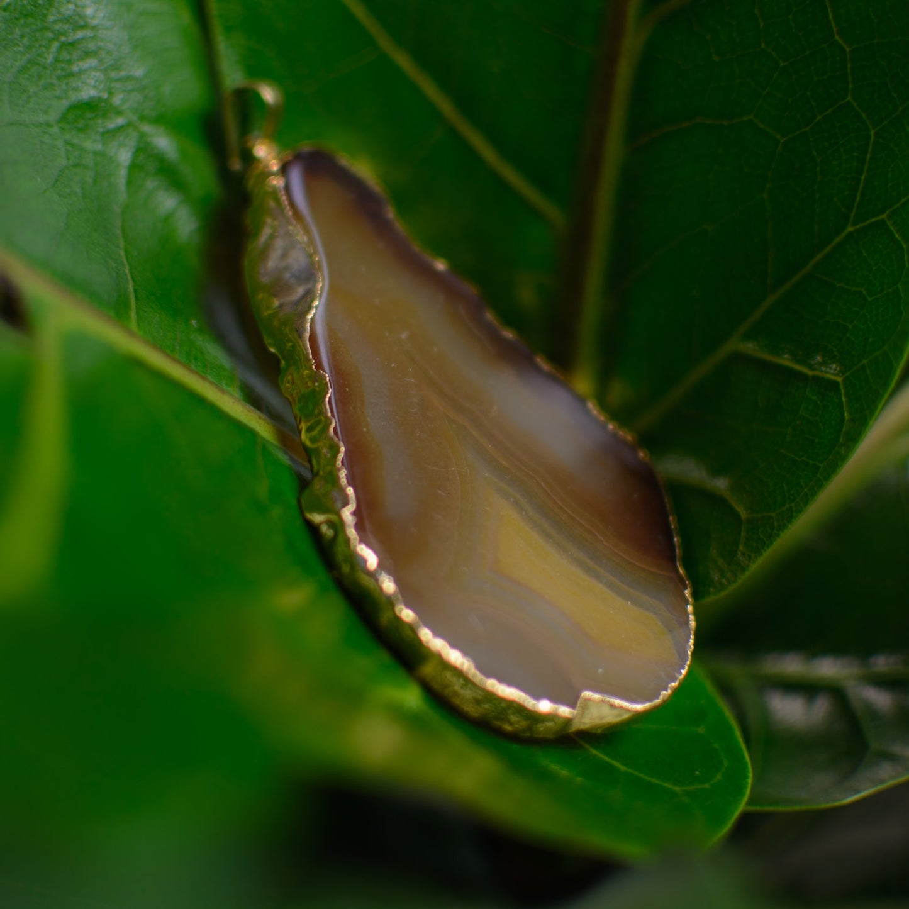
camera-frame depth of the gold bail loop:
110 mm
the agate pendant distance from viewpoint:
99 mm
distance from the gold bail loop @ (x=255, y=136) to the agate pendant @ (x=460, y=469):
33 mm
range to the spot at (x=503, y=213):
119 mm
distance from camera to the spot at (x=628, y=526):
104 mm
